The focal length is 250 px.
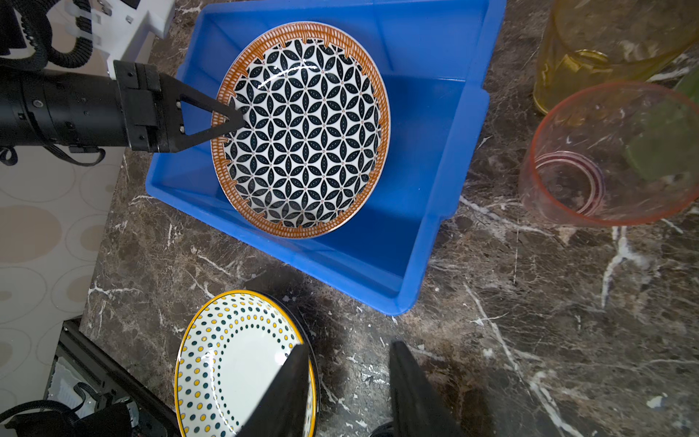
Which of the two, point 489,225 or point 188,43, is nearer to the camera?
point 489,225

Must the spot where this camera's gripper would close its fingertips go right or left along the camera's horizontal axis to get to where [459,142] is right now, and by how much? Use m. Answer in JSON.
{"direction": "right", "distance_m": 0.080}

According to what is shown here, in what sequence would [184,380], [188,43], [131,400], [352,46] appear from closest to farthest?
[352,46] < [184,380] < [131,400] < [188,43]

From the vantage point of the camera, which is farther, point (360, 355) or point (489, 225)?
point (360, 355)

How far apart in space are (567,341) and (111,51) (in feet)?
1.51

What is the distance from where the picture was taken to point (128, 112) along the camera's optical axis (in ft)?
0.66

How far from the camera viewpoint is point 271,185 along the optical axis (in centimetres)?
29.0

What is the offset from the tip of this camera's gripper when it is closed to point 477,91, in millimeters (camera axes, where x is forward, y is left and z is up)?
(82, -93, 135)

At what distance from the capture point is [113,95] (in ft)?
0.69

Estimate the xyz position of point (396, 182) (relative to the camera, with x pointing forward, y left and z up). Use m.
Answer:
(0.284, -0.054, 0.036)

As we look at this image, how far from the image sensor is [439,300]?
0.26 meters

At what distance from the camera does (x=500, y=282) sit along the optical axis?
0.24 metres

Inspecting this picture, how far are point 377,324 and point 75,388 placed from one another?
21.41 inches

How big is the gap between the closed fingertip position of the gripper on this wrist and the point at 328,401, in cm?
25.0

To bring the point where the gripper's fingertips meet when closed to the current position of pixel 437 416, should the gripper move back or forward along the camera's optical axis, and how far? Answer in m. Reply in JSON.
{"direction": "back", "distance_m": 0.033}

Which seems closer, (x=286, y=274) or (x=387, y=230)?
(x=387, y=230)

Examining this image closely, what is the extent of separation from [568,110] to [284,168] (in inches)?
10.15

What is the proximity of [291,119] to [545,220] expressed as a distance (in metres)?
0.27

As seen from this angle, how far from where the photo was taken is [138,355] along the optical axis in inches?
17.12

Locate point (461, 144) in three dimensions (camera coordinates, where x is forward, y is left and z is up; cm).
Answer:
(17.6, -8.0, 4.8)

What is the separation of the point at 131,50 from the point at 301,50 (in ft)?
0.50

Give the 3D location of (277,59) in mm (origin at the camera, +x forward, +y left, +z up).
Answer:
(269, 80, 161)

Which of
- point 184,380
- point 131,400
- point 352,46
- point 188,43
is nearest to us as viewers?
point 352,46

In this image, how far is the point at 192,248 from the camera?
0.41m

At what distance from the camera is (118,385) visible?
0.43 m

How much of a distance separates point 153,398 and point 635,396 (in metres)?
0.61

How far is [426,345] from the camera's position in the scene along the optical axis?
0.26m
